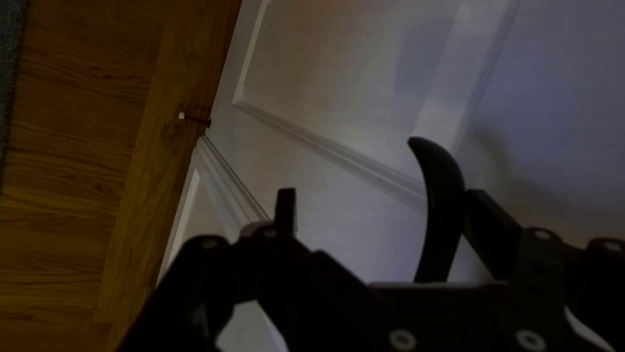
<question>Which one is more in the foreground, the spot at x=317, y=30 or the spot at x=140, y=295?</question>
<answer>The spot at x=317, y=30 is closer.</answer>
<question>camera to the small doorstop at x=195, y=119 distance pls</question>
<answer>Close to 924 mm.</answer>
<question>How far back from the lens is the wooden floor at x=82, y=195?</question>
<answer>Close to 903 mm.</answer>
